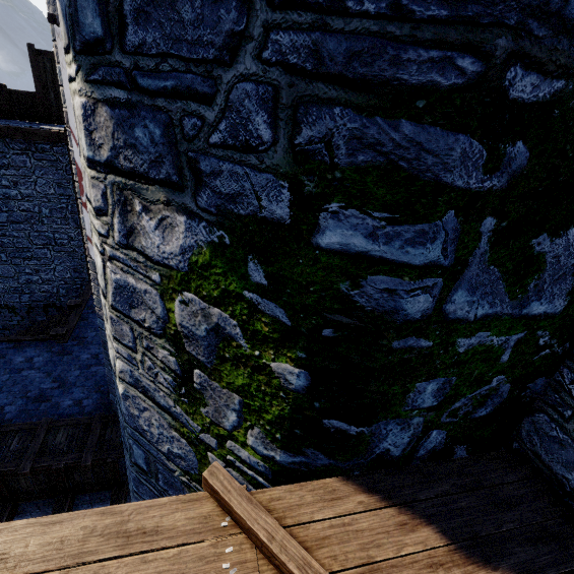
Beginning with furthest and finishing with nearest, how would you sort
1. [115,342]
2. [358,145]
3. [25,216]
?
[25,216], [115,342], [358,145]

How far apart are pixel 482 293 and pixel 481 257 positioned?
279 mm

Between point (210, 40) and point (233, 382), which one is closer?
point (210, 40)

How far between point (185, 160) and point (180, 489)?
13.3ft

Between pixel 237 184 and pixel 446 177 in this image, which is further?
pixel 237 184

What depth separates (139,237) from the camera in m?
2.71

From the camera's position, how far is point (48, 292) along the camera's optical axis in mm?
11403

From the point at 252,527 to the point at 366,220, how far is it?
199cm

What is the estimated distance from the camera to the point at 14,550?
1.92 meters

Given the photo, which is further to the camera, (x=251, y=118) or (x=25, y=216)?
(x=25, y=216)

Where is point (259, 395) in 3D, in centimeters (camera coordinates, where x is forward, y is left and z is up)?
(266, 23, -87)

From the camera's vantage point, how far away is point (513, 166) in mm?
1650

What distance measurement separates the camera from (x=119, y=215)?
2.75m

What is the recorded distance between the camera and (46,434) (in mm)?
6555

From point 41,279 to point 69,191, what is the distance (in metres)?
3.50

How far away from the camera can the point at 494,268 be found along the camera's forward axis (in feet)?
6.55

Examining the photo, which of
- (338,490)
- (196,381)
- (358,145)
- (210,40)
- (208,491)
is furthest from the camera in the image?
(196,381)

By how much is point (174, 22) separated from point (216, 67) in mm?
390

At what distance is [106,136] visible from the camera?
2.46 metres

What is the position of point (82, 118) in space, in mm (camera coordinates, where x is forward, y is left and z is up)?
(2528, 1655, 1370)

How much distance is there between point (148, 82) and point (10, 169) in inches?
411

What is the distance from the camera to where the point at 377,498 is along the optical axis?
2.53 metres

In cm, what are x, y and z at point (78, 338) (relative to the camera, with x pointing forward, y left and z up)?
(896, 583, -143)
